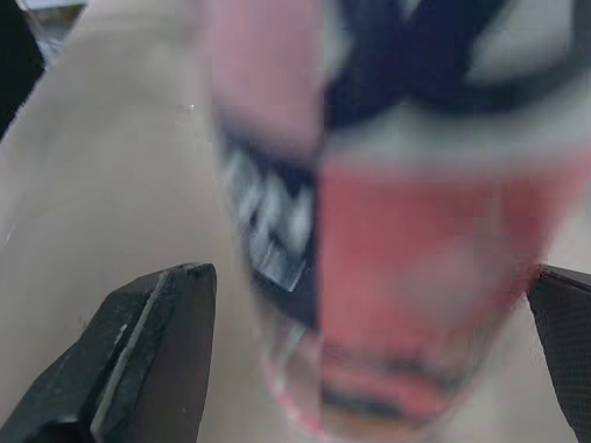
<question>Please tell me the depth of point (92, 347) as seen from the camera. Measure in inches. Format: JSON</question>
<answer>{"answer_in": 2.5}</answer>
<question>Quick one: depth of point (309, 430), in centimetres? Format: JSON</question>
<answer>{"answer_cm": 11.7}</answer>
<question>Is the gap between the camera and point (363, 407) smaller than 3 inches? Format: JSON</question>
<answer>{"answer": false}</answer>
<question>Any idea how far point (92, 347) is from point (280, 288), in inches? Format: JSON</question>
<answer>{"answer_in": 1.3}</answer>
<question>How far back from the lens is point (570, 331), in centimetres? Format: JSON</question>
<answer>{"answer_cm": 7.8}</answer>
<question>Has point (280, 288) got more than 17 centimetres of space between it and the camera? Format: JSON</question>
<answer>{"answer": false}</answer>
